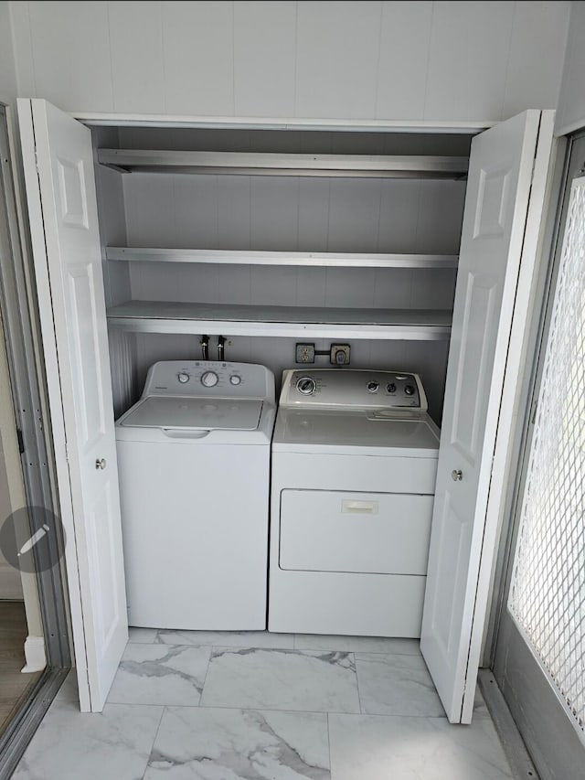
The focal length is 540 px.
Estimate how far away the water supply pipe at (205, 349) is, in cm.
247.1
